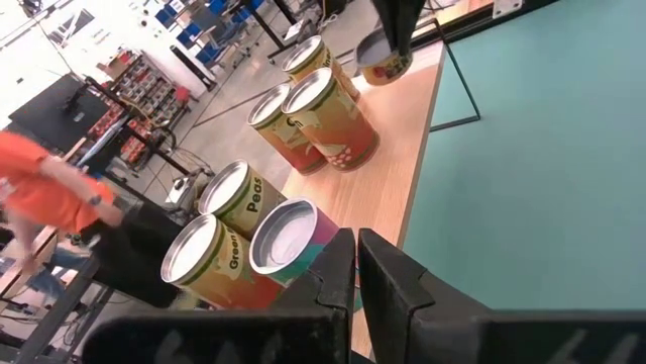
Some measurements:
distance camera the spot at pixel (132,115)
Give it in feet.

Roughly 10.0 ft.

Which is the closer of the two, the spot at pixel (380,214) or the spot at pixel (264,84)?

The spot at pixel (380,214), it seems.

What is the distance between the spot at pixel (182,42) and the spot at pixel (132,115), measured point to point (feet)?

Around 8.6 ft.

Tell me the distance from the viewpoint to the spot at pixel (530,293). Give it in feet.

Depth: 1.1 ft.

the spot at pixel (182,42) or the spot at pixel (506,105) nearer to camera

The spot at pixel (506,105) is nearer.

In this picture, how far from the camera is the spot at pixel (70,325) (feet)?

The camera is 8.5 ft from the spot at pixel (70,325).

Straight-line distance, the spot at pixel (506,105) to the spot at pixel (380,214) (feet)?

Roughly 1.1 ft.

